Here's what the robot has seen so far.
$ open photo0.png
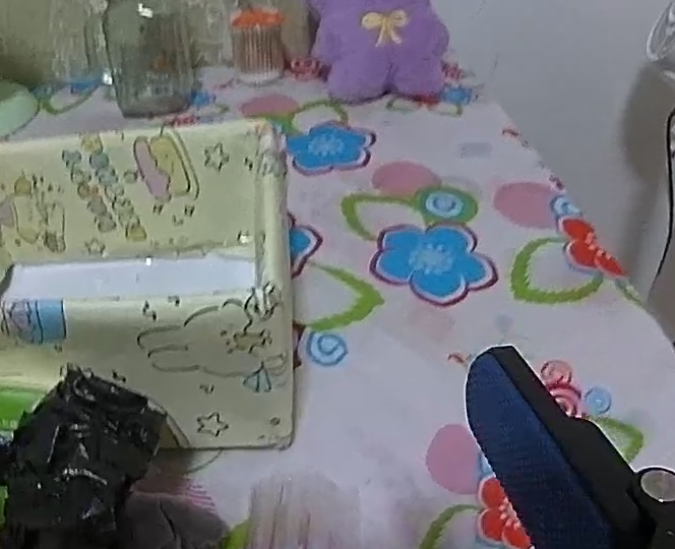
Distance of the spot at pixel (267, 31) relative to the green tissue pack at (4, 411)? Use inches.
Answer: ~19.4in.
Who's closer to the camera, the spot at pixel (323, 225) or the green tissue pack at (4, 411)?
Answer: The green tissue pack at (4, 411).
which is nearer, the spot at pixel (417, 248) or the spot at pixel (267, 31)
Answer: The spot at pixel (417, 248).
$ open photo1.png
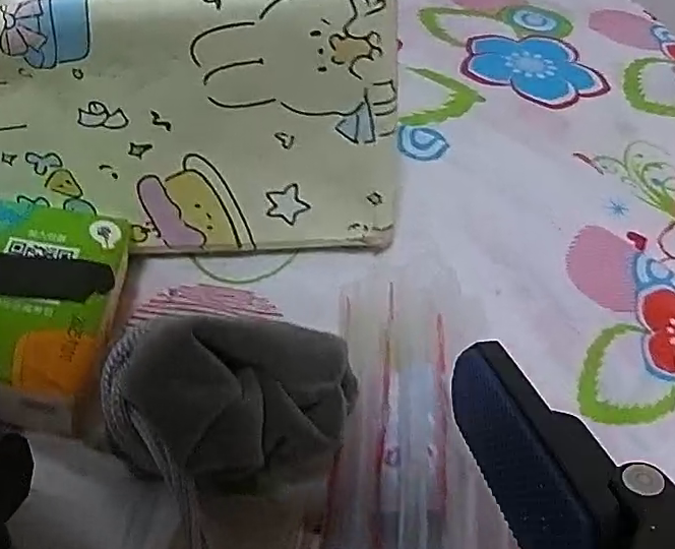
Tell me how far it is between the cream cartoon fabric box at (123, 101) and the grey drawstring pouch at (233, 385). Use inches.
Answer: ~3.7in.
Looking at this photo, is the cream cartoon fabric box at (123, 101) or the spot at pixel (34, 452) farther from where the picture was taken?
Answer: The cream cartoon fabric box at (123, 101).
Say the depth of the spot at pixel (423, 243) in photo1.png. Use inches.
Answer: ~8.6in.
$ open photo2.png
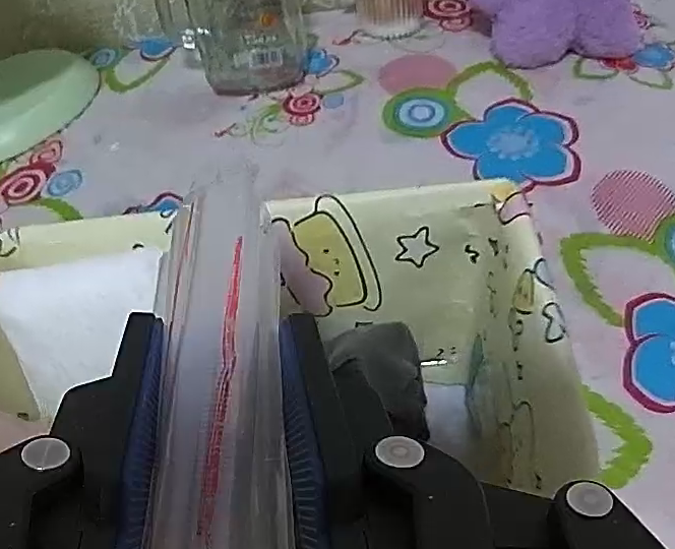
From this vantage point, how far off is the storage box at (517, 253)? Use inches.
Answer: ~6.6in.
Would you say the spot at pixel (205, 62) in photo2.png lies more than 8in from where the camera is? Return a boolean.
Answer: True
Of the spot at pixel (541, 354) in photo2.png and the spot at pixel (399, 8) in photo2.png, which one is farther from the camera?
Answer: The spot at pixel (399, 8) in photo2.png.
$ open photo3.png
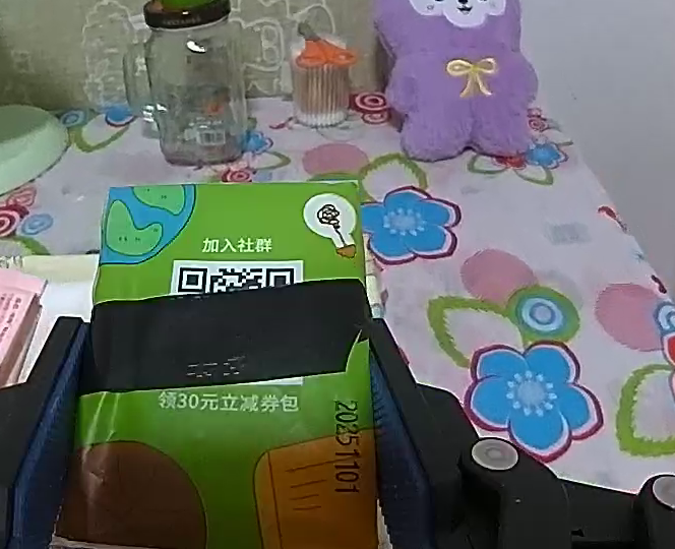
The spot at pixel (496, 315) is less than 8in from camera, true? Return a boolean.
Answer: False
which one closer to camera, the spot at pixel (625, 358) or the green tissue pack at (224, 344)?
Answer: The green tissue pack at (224, 344).
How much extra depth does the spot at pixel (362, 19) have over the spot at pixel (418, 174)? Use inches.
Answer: ~3.2in.
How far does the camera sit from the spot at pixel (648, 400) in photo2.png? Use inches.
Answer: ~9.1in.
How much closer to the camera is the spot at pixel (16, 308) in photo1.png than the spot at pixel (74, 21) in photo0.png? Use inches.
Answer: 19.0in.
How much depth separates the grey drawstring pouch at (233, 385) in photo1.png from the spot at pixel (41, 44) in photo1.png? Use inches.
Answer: ~1.2in.
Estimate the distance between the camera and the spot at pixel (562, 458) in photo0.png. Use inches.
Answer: ~3.4in.
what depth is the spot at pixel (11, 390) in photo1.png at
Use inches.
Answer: ~5.6in.
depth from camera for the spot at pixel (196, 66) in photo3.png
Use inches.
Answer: ~18.4in.
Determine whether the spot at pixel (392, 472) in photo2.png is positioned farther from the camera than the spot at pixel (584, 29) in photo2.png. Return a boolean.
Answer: False
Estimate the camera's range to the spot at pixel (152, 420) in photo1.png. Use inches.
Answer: ~4.6in.
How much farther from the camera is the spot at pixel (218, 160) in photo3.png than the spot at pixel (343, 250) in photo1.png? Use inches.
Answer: 12.1in.
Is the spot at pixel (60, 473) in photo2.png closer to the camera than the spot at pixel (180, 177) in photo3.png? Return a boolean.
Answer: True
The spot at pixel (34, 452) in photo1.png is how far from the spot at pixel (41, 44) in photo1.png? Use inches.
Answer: ~4.3in.
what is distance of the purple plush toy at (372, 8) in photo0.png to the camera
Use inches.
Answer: ~22.0in.
